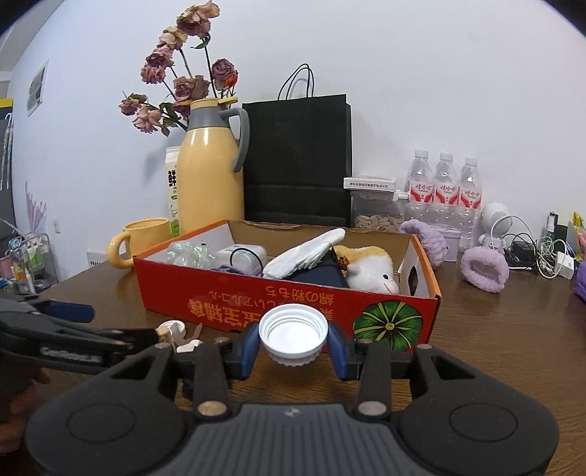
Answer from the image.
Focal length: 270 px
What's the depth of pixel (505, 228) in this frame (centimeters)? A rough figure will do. 48 centimeters
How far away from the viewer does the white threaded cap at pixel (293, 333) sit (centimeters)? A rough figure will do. 14 centimeters
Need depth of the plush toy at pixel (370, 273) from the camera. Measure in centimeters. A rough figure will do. 29 centimeters
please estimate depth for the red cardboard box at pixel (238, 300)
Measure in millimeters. 248 millimeters
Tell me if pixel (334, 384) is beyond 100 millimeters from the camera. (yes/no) yes
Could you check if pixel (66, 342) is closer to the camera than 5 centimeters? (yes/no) no
